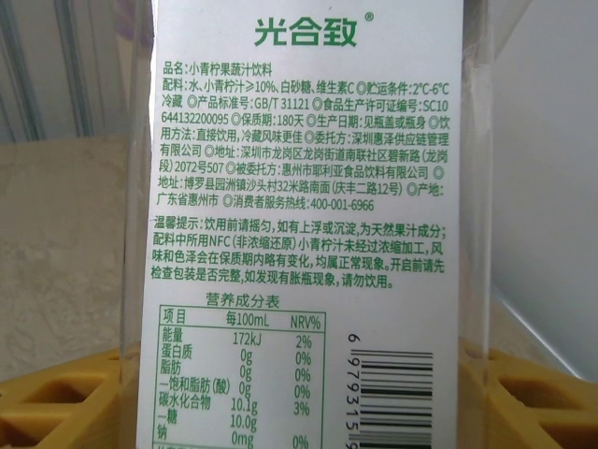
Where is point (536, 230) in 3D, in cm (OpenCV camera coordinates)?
(37.5, 1.3, 57.0)

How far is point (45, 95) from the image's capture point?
583 mm

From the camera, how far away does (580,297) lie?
1.754ft

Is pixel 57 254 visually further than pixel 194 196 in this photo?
Yes

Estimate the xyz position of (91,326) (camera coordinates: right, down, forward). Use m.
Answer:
(-0.214, 0.109, 0.379)

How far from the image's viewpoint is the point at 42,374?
7.2cm

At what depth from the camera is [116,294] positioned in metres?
0.413

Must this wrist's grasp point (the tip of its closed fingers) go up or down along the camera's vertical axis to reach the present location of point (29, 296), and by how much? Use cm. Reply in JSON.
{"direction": "down", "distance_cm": 4.4}

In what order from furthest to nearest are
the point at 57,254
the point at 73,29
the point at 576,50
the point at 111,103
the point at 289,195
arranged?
the point at 111,103 > the point at 73,29 > the point at 576,50 > the point at 57,254 > the point at 289,195

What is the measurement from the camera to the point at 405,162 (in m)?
0.059

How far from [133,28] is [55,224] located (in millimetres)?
279

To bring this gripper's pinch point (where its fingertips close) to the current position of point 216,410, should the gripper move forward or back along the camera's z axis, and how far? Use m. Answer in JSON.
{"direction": "back", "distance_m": 0.036}

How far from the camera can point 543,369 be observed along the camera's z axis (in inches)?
2.88

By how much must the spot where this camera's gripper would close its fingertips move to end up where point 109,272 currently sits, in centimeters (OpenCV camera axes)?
(-22.0, 2.5, 33.6)

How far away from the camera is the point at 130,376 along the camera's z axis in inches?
2.44

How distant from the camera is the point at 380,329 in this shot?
5.8 cm

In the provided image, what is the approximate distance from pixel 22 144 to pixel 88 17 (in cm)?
21.3

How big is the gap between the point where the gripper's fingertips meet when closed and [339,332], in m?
0.039

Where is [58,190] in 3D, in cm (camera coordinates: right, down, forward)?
(-32.6, -4.3, 49.9)

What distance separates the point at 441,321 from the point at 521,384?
0.029m

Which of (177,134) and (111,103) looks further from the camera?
(111,103)

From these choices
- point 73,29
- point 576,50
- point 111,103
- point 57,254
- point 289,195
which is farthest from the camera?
point 111,103

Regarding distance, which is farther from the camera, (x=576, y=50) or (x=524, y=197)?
(x=524, y=197)

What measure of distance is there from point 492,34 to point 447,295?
25.94 inches

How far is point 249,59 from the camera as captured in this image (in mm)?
61

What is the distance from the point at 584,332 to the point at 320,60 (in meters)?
0.665
